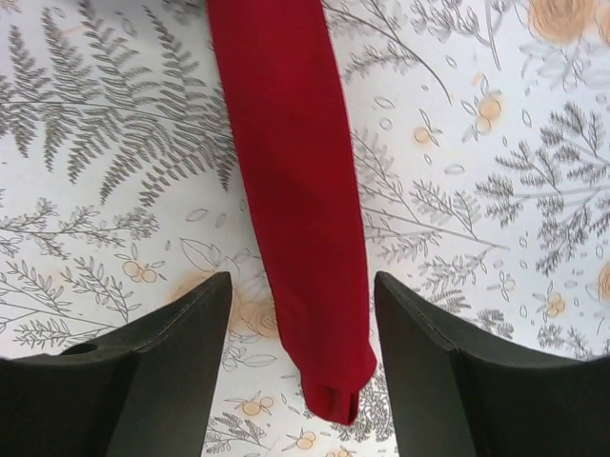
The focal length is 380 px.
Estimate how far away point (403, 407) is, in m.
0.11
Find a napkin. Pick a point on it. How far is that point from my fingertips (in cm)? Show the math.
Where the fingertips would meet: at (301, 281), depth ≈ 14.9 cm
Napkin: at (294, 189), depth ≈ 18.6 cm
Ahead = object depth − fingertip depth = 18.6 − 14.9 = 3.7 cm
Right of the fingertips ≈ -0.4 cm
Down from the fingertips ≈ -4.0 cm
Distance = √(ahead² + right² + down²) = √(3.7² + (-0.4)² + (-4.0)²) = 5.5 cm
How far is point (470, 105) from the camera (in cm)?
21.1
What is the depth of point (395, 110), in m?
0.21
